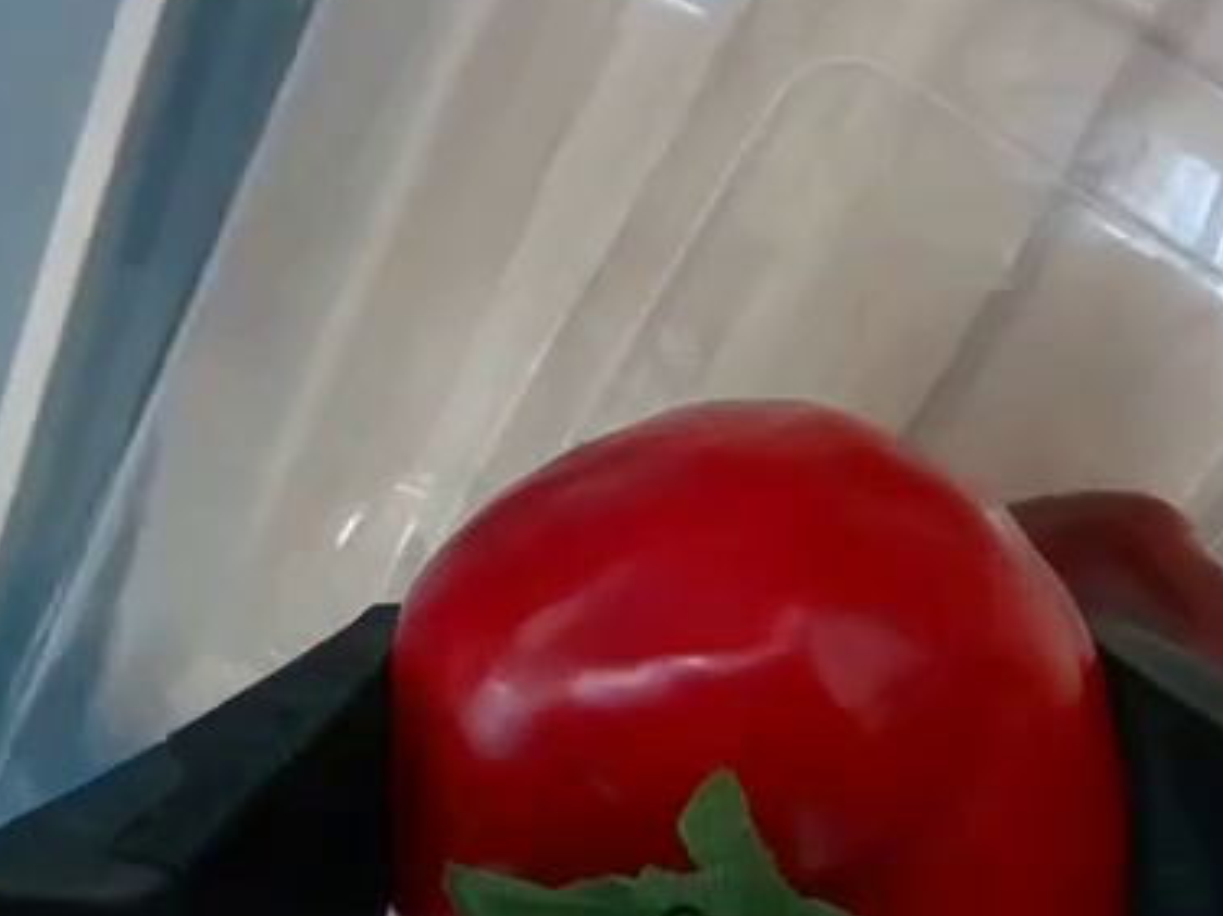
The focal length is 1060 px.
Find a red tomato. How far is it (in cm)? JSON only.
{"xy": [735, 601], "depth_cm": 7.9}
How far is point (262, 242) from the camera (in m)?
0.22
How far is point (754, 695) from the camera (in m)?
0.08
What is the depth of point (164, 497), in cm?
23.8
